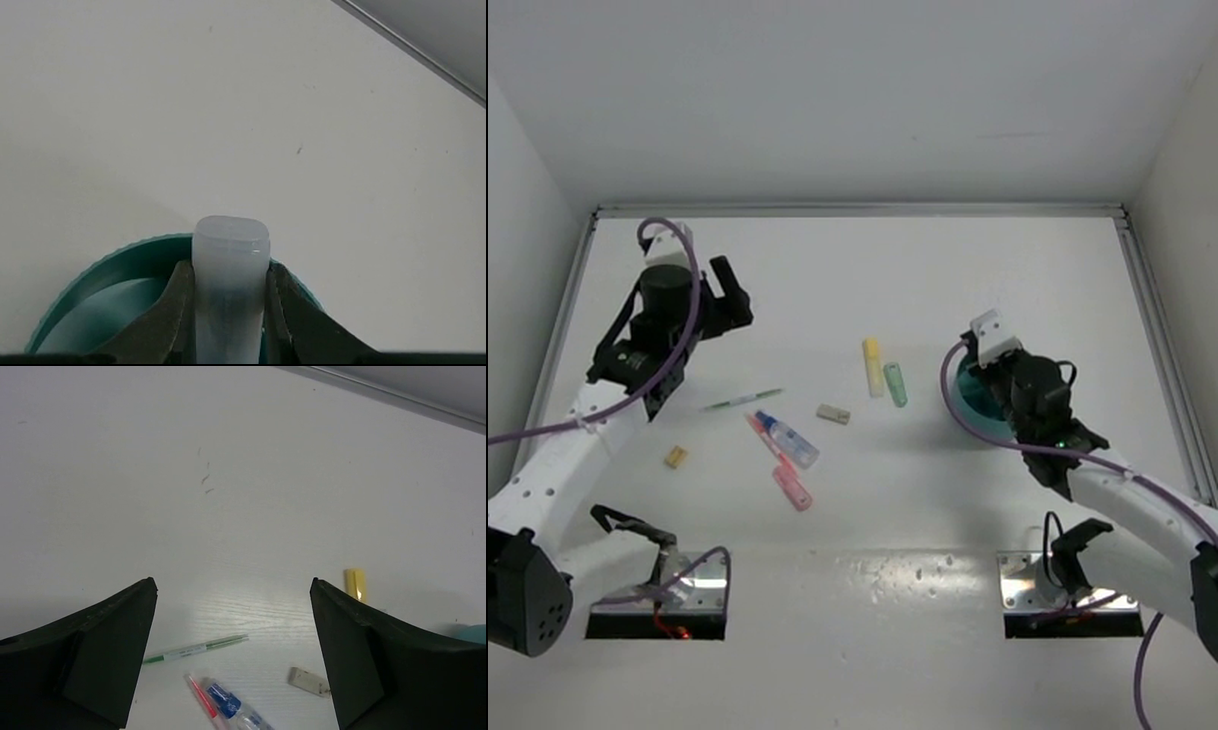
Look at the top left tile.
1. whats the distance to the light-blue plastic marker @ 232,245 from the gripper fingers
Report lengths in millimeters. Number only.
17
